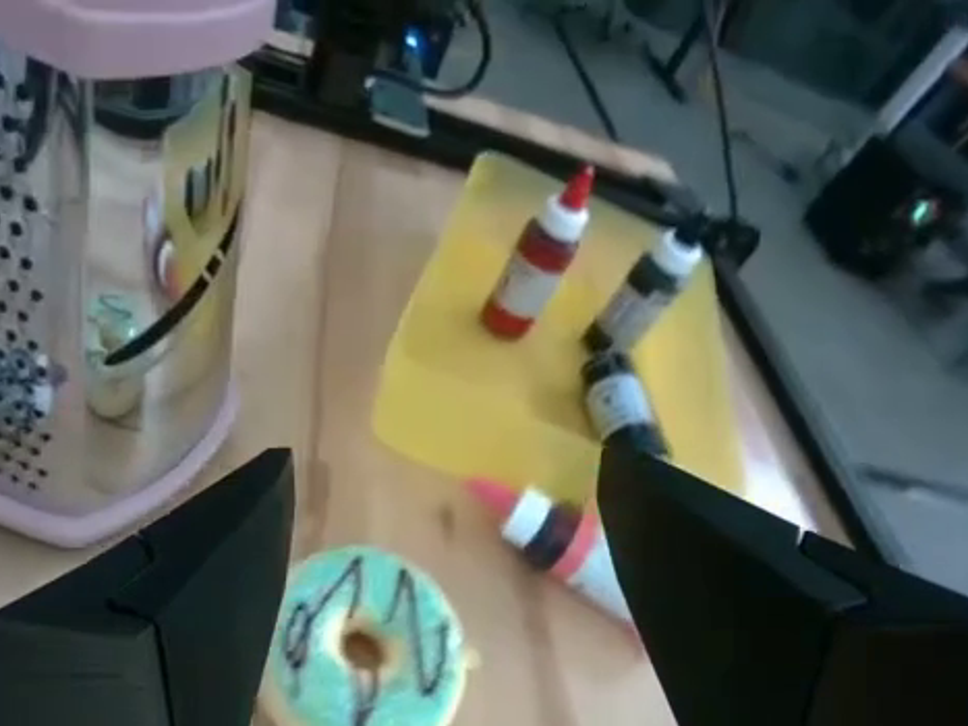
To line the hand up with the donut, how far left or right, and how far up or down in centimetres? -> left 2.3 cm, down 13.3 cm
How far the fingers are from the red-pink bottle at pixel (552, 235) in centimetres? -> 31.8 cm
